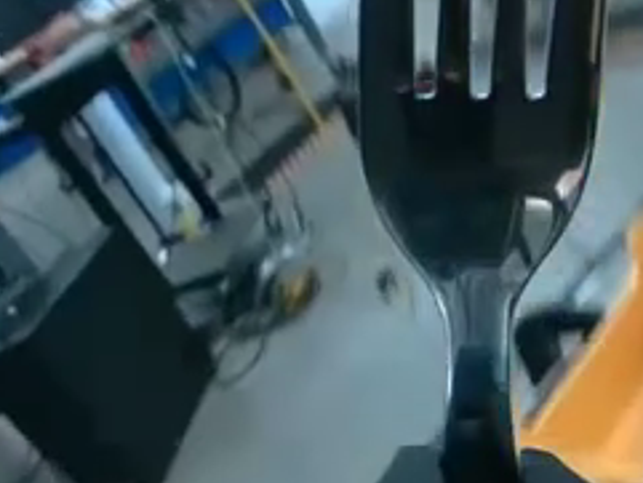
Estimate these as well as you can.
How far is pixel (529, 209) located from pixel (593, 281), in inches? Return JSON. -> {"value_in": 86.0}
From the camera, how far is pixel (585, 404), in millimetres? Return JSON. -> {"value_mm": 452}
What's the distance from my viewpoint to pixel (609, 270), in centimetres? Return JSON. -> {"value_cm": 217.4}
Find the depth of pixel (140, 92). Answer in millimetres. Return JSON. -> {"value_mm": 3497}
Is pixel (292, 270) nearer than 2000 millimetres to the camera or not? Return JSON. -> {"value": false}
